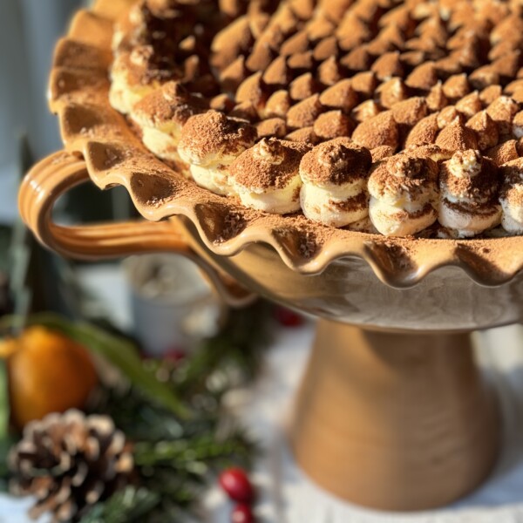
Input: Depth of the pine cone at 70,464 from the viewer? Use cm.
Output: ~60.0 cm
Input: Can you tell me whether the red berry at 236,485 or the surface at 158,132 is closer to the camera?
Output: the surface at 158,132
Input: What's the depth of the ceramic handle at 105,234 in this frame? Use cm.
Output: ~53.9 cm
Input: Need to know the nearer one: the cake stand pedestal base at 394,417 or the piped cream rosette at 336,182.
Output: the piped cream rosette
Input: Can you tell how far the surface at 5,349 is from the camera? Use cm.
Output: ~63.2 cm
Input: Of the two, the surface at 393,219 and the surface at 200,89, which one is farther back?
Output: the surface at 200,89
Input: The red berry at 236,485 and the piped cream rosette at 336,182: distance? Use cm.
Output: ~18.8 cm
Input: How far would I have to move to get from the cake stand pedestal base at 394,417 to the pine cone at 70,464 in a straight line? Use cm.
Output: ~15.8 cm
